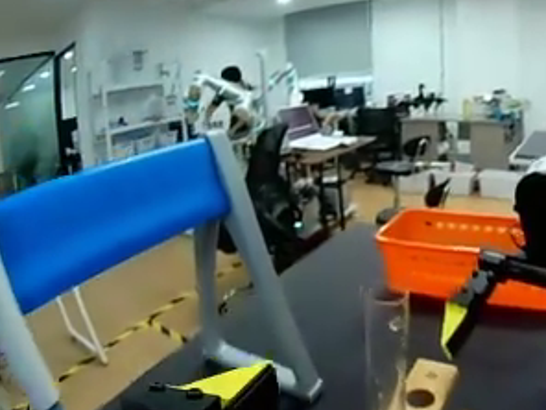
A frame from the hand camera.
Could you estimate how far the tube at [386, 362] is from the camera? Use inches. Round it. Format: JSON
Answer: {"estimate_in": 7}
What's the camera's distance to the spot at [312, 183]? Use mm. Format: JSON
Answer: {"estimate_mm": 3114}
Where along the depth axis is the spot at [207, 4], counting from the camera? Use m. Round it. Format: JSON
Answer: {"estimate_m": 4.78}
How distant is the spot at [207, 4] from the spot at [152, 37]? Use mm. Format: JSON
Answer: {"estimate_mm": 854}
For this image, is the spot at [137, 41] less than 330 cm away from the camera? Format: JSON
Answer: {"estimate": false}
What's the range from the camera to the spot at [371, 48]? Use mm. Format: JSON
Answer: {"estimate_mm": 5258}
